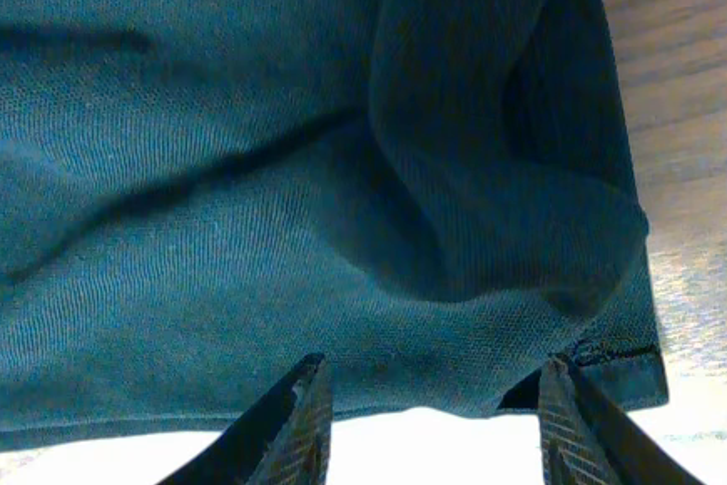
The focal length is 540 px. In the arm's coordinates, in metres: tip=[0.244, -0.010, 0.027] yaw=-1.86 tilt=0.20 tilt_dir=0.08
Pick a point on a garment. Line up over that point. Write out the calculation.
Garment: pixel (268, 153)
Spot straight below the gripper: (445, 319)
Offset right in the picture ~ -0.041 m
Offset up in the picture ~ 0.037 m
Picture right, in the arm's axes = (cos(yaw), sin(yaw)) = (cos(-1.86), sin(-1.86)) = (-0.285, -0.958)
Picture up, in the arm's axes = (-sin(yaw), cos(yaw)) = (0.958, -0.285)
Move = offset right * picture right + offset up * picture up = -0.041 * (-0.285, -0.958) + 0.037 * (0.958, -0.285) = (0.047, 0.029) m
Goal = tip + move = (0.244, -0.010) + (0.047, 0.029) = (0.291, 0.019) m
Length of the move = sqrt(0.047**2 + 0.029**2) = 0.055 m
Lined up before the move (within 0.02 m)? 0.055 >= 0.02, so no
